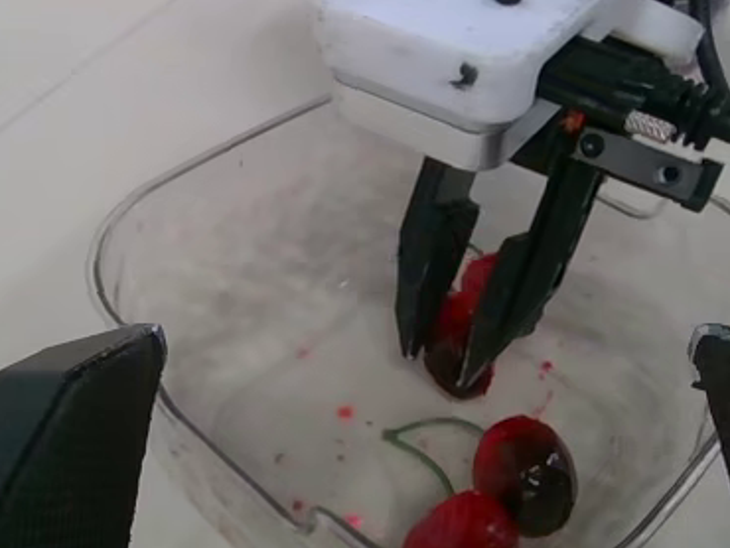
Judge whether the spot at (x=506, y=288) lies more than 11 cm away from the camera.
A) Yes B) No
A
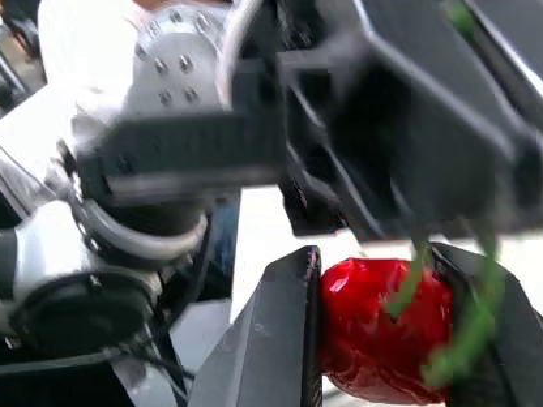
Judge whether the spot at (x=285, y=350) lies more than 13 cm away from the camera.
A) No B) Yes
A
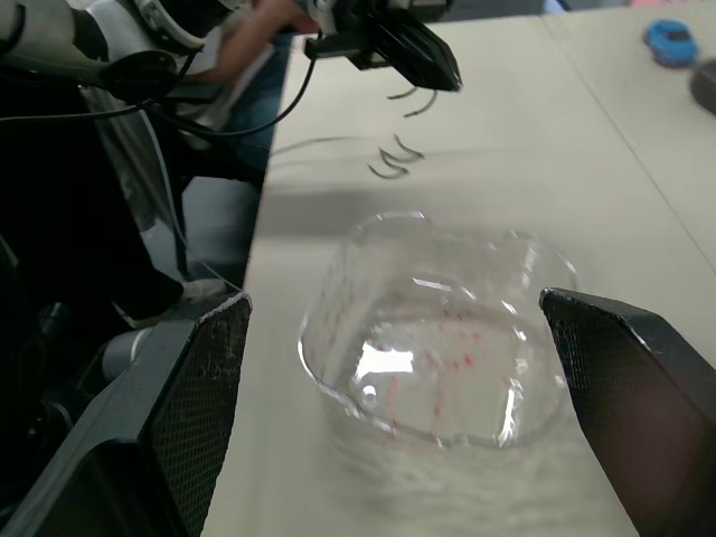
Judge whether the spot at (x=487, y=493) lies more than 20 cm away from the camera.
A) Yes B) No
A
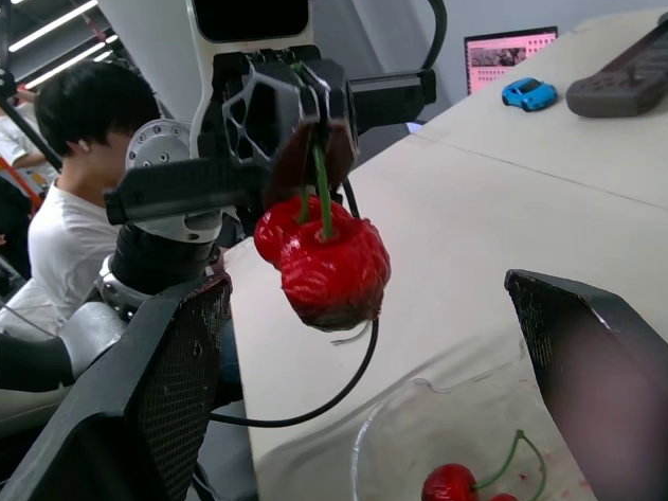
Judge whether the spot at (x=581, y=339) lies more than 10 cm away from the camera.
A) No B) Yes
A
